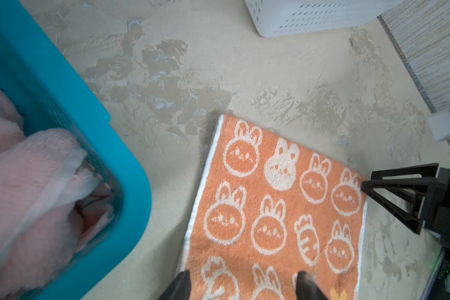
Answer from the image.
Question: If the teal basket at <48, 92> were pushed to the right in the image, would it end up nearer the photo's centre?
[1] no
[2] yes
Answer: [2] yes

Question: Does dragging the teal basket at <48, 92> rightward take it away from the middle of the image?
[1] yes
[2] no
Answer: [2] no

